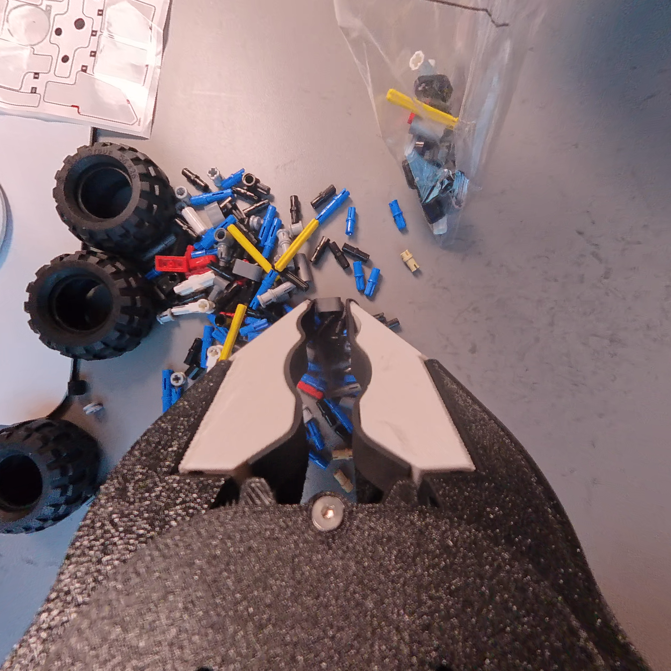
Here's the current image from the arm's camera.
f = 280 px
pixel (420,470) distance to camera:
63 mm
pixel (396,20) camera depth:
163 mm
camera depth of pixel (603,465):
155 mm
viewer distance to pixel (49,659):
38 mm
depth to pixel (6,39):
163 mm
shallower of pixel (105,243) and pixel (289,348):
Pixel (289,348)
